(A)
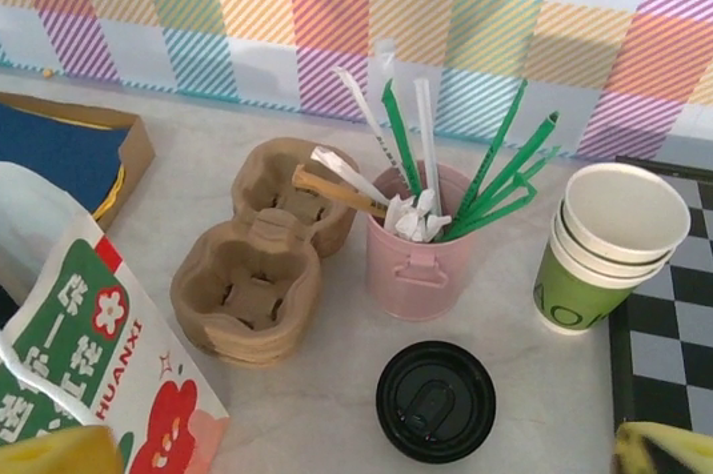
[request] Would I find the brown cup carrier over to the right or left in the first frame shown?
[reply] left
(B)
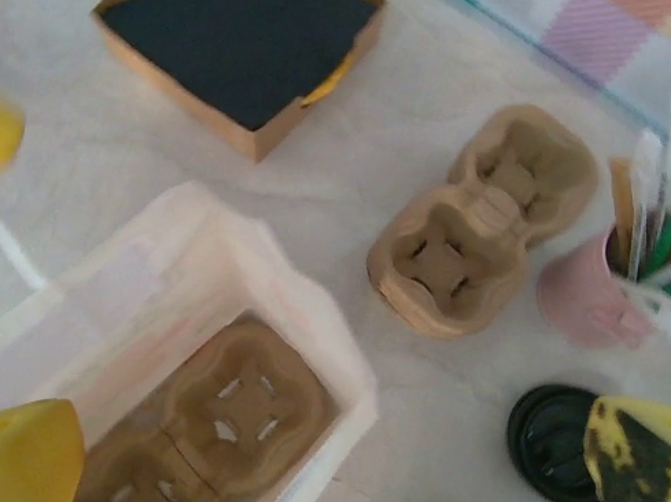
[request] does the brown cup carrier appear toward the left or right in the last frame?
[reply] right
